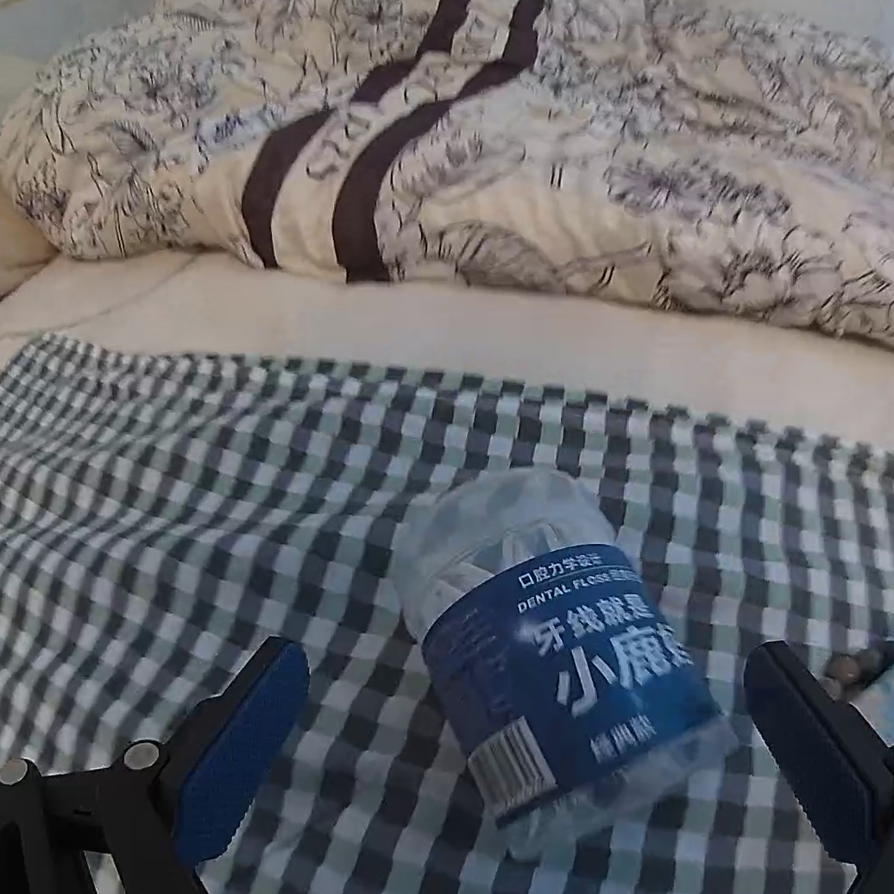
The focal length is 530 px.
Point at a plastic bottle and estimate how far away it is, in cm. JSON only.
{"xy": [562, 677], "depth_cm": 10.2}
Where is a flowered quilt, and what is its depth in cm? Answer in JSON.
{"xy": [408, 101], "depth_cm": 37.4}
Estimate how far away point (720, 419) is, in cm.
22.6
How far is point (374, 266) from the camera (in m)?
0.322
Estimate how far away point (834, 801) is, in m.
0.065
